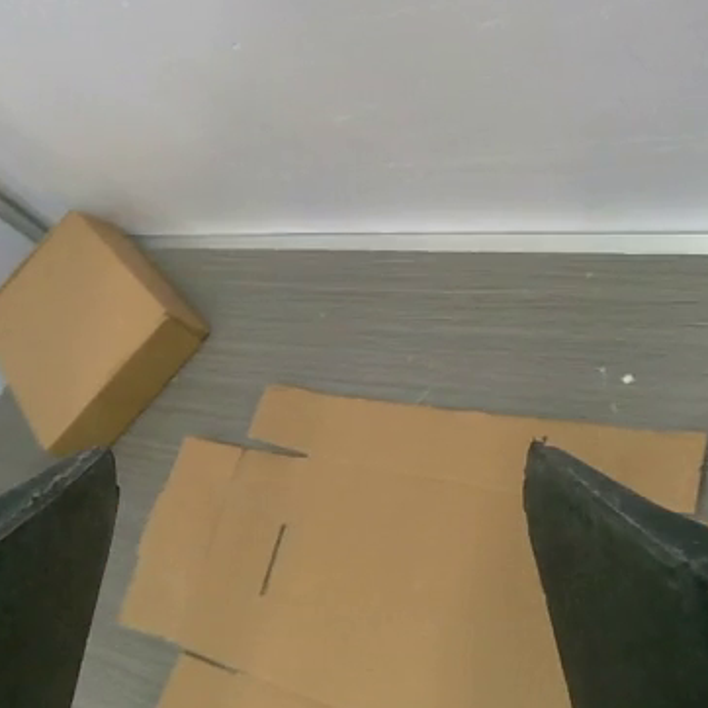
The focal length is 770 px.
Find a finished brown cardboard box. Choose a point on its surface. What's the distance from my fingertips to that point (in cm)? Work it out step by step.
Where the fingertips would meet: at (312, 457), depth ≈ 14.9 cm
Finished brown cardboard box: at (85, 329), depth ≈ 79.4 cm
Ahead = object depth - fingertip depth = 79.4 - 14.9 = 64.5 cm
Right of the fingertips ≈ -24.5 cm
Down from the fingertips ≈ -5.4 cm
Straight-line distance = sqrt(ahead^2 + right^2 + down^2) = sqrt(64.5^2 + (-24.5)^2 + (-5.4)^2) = 69.2 cm
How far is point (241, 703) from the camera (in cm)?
59.5
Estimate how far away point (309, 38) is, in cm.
53.9
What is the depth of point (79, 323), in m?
0.801
